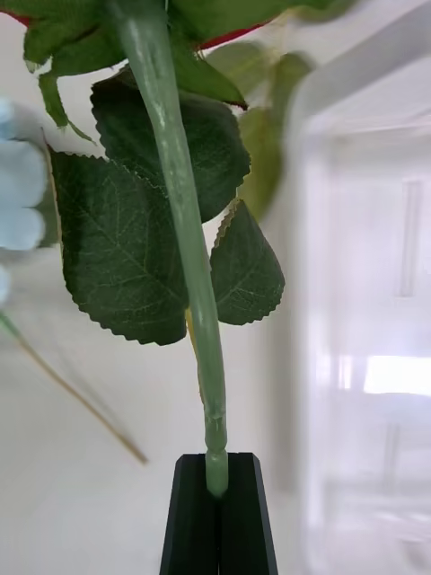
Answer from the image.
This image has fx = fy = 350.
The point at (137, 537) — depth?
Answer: Approximately 344 millimeters.
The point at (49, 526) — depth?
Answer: Approximately 350 millimeters.
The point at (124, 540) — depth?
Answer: Approximately 347 millimeters.
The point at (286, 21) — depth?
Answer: Approximately 194 millimeters.
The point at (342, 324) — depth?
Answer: Approximately 250 millimeters.
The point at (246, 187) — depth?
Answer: Approximately 224 millimeters.
